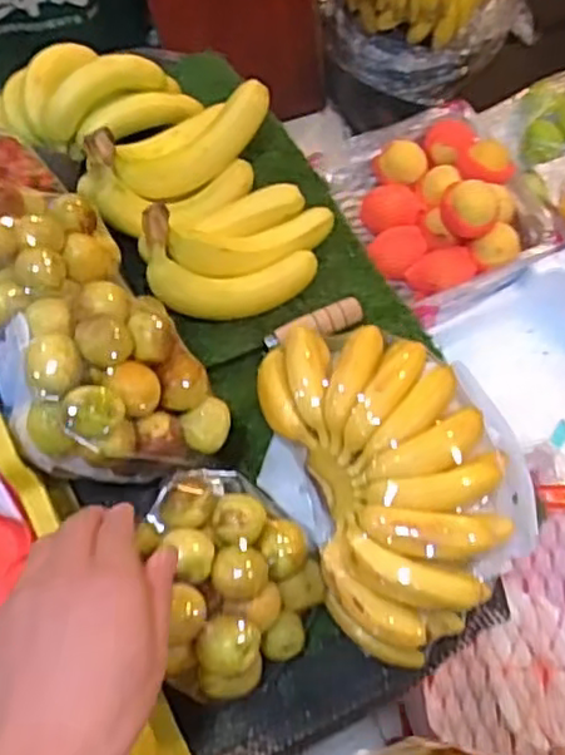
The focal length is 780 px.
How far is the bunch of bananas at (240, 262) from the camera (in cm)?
71.4
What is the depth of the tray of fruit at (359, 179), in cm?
127.7
